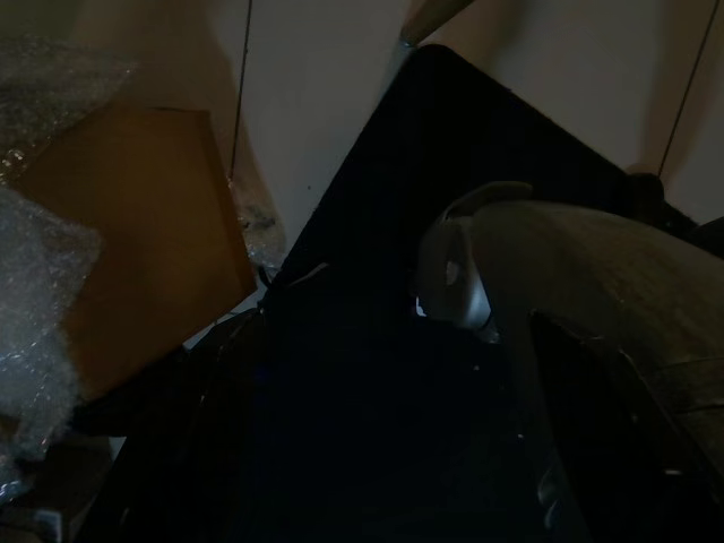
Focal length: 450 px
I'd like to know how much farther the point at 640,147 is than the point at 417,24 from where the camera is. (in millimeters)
90

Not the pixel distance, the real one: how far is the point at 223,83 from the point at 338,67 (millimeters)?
147

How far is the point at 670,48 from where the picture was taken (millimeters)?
622

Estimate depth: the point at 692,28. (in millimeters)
618

